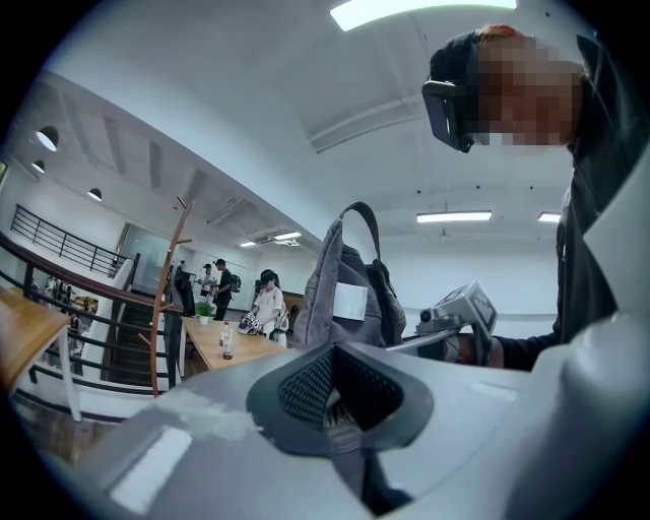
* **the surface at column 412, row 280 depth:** 129 in
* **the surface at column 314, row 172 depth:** 80 in
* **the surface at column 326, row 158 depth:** 86 in
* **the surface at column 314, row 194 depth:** 81 in
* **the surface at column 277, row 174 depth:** 61 in
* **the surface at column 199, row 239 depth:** 191 in
